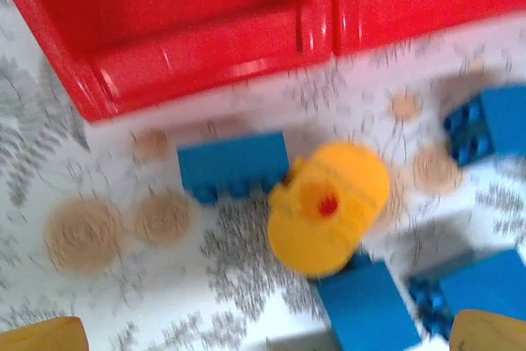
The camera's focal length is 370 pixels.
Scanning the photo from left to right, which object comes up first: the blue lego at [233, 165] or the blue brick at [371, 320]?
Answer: The blue lego.
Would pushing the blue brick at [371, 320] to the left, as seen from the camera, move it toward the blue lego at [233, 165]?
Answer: Yes.
